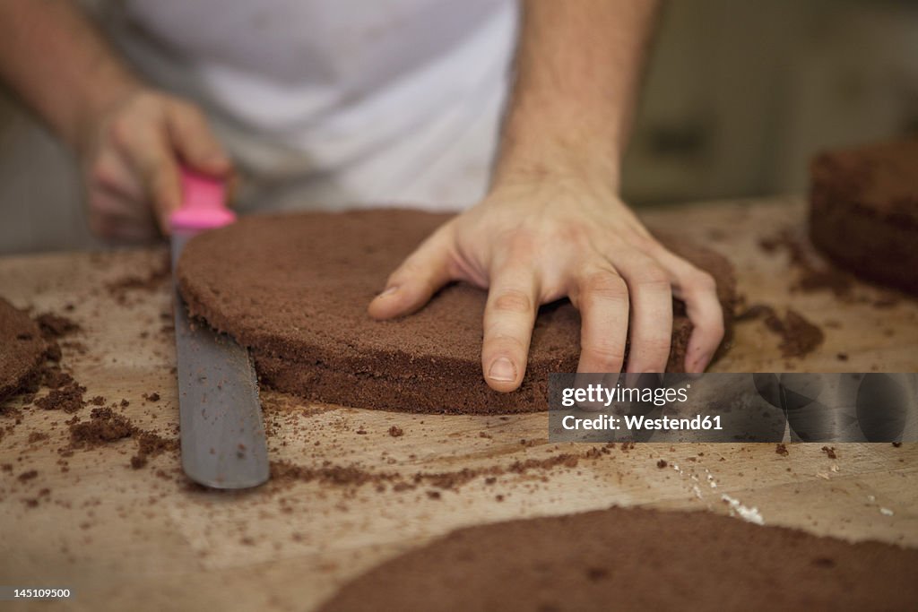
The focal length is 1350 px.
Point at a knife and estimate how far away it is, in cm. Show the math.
Position in the image: (214, 368)
Edge pixels: (186, 169), (228, 487)
Span in the image = sqrt((228 - 186)^2 + (487 - 169)^2) = 321 px
True span: about 15.9 cm
Depth = focal length * true span / span in the image = 1350 * 15.9 / 321 = 66.9 cm
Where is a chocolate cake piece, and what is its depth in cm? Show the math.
Position in the image: (356, 351)
Edge pixels: (182, 282), (682, 366)
Span in the image = sqrt((682 - 182)^2 + (366 - 282)^2) = 507 px
True span: about 27.0 cm
Depth = focal length * true span / span in the image = 1350 * 27.0 / 507 = 71.9 cm
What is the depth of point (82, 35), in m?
0.95
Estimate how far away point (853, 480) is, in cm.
65.7
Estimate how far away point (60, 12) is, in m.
0.94
